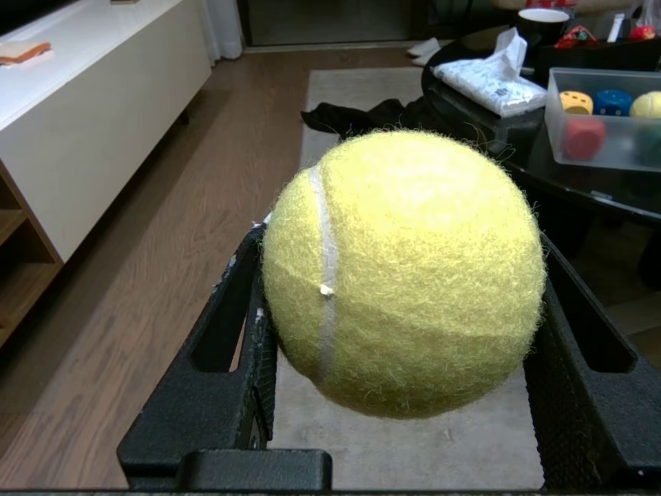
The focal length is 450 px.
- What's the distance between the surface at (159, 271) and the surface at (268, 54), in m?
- 1.55m
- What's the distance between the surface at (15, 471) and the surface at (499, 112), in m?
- 0.99m
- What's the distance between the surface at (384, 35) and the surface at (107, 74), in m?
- 1.63m
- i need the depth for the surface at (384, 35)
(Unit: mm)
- 2358mm
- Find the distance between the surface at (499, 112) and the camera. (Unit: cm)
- 71cm
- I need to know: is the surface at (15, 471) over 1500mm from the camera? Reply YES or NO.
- NO
